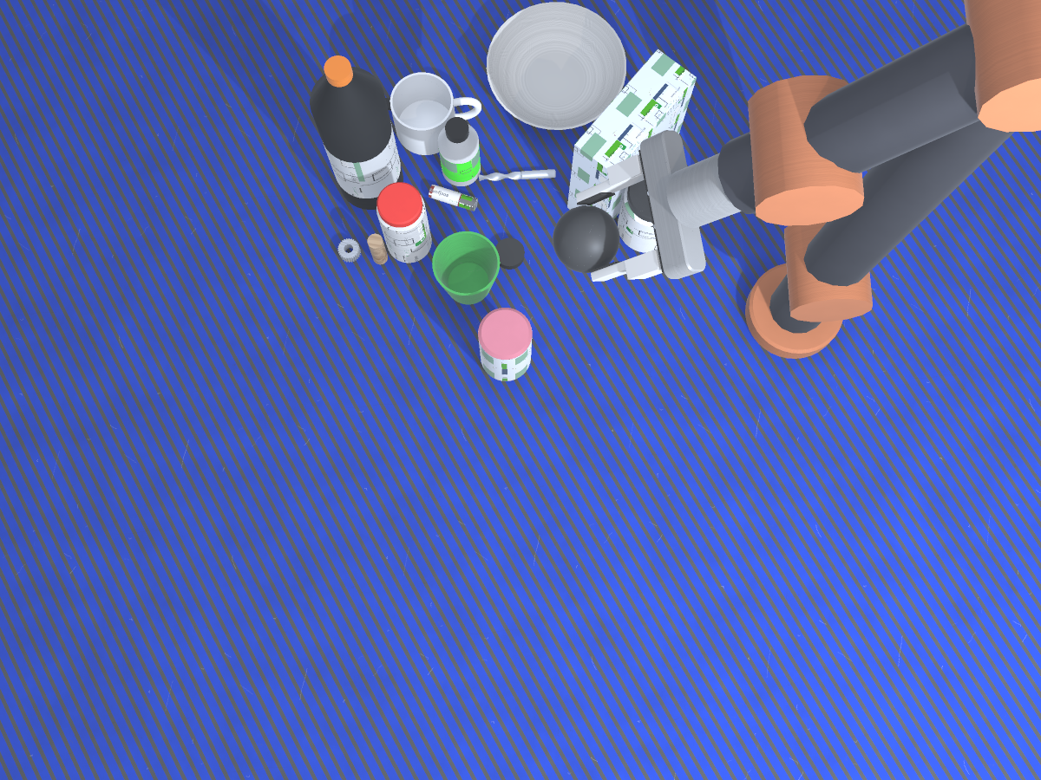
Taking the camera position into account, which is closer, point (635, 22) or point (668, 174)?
point (668, 174)

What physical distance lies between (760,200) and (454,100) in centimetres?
64.7

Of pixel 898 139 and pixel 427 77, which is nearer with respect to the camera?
pixel 898 139

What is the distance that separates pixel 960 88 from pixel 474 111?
32.07 inches

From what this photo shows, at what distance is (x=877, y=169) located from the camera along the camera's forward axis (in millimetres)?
1111

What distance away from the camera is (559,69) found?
163.7 cm

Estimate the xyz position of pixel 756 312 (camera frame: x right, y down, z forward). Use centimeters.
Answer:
(30.6, -10.1, 152.8)

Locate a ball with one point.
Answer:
(585,238)

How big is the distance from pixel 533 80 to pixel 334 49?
0.28 metres

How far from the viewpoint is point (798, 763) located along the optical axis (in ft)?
4.71

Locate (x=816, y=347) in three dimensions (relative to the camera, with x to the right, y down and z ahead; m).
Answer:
(0.382, -0.054, 1.519)

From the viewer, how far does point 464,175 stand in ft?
5.14

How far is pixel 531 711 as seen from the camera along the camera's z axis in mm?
1449

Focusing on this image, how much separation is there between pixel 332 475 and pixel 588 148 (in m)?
0.52

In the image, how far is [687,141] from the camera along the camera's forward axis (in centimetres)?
161.8

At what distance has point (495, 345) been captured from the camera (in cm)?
142.6

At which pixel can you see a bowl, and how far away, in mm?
[556,65], 1638 mm

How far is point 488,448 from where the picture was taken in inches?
59.90
